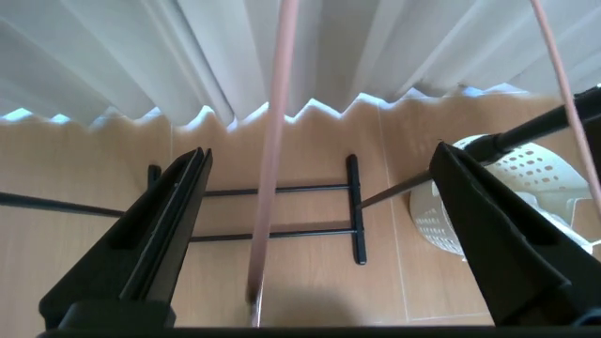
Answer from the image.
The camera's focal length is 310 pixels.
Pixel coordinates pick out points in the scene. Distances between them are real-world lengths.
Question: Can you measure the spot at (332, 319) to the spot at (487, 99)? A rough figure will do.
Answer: approximately 107 cm

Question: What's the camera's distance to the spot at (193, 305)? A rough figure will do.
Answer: approximately 105 cm

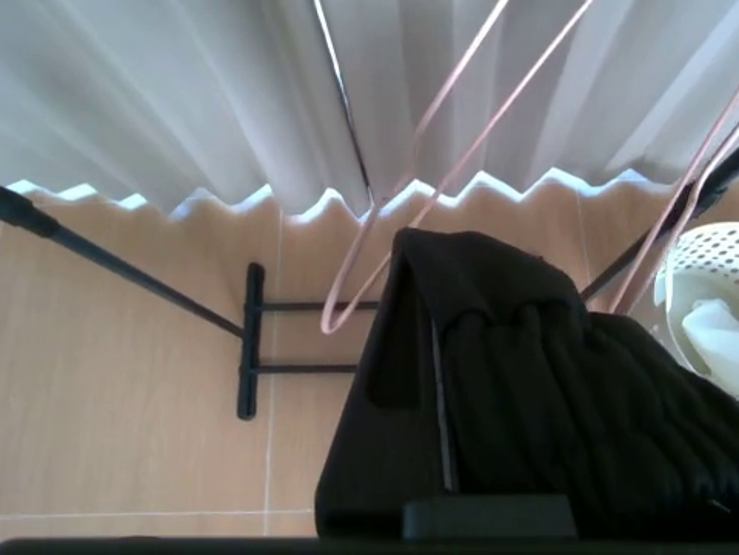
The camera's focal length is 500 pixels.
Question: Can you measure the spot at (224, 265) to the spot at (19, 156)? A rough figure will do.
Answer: approximately 53 cm

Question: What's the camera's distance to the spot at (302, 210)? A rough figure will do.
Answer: approximately 139 cm

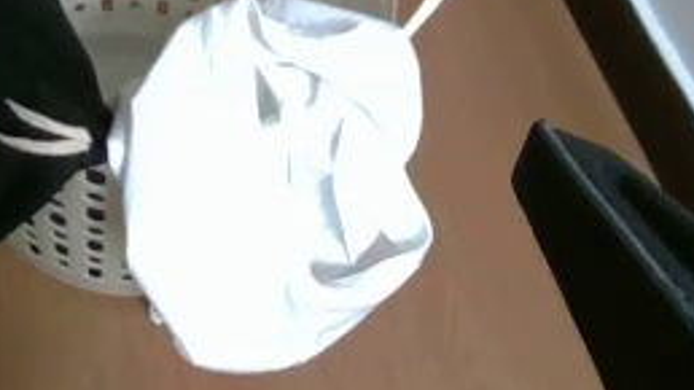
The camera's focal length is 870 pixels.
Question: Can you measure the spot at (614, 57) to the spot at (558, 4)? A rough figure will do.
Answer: approximately 12 cm

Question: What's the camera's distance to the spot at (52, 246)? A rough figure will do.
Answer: approximately 75 cm

